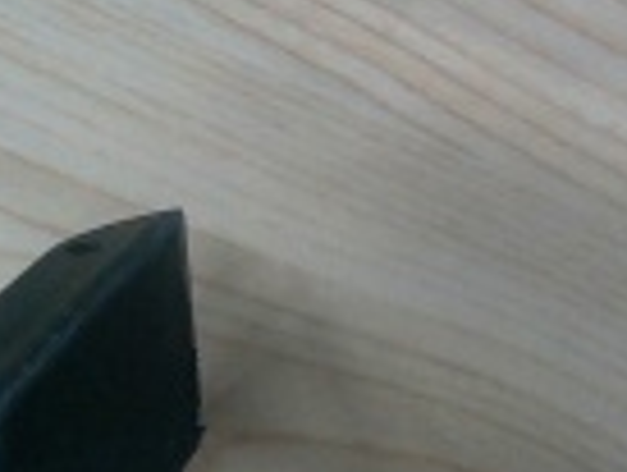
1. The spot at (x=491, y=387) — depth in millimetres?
102
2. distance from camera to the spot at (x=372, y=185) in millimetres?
116
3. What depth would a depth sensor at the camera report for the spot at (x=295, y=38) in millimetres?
127
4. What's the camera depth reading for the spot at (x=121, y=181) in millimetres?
121
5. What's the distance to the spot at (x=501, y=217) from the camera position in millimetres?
111
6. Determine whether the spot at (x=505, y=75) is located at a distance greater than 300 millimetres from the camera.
no
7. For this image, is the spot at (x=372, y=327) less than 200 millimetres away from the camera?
yes
